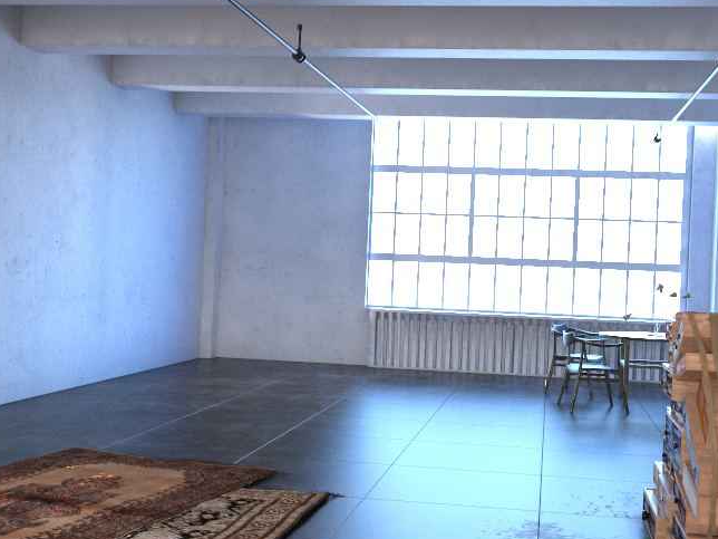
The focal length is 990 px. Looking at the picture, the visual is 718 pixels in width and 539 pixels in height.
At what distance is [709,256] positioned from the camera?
1377cm

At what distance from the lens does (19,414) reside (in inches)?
357

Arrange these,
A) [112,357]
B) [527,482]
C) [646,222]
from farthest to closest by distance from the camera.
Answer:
[646,222] > [112,357] > [527,482]

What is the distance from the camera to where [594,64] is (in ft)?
34.8

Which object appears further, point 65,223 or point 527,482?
point 65,223

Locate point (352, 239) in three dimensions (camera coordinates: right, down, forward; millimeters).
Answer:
(-88, -449, 14759)

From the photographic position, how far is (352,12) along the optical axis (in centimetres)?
911

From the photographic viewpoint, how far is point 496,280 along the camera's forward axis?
14459 mm

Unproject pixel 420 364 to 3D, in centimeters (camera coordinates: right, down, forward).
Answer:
(90, 138, 1432)

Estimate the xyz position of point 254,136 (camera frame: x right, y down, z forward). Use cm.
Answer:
(-158, -201, 1507)

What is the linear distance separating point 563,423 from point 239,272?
683 cm

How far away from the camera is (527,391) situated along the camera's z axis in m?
12.2

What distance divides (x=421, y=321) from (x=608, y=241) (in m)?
2.94

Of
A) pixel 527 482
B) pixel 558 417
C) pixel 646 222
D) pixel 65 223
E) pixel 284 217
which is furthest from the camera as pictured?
pixel 284 217

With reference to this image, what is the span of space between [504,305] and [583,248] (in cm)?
142

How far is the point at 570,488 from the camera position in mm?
6710

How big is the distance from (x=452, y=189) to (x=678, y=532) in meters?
10.1

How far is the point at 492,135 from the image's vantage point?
14.5 m

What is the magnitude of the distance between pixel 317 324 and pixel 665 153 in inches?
223

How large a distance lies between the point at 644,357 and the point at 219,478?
8700mm

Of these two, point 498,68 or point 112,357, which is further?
point 112,357

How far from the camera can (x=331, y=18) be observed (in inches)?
360
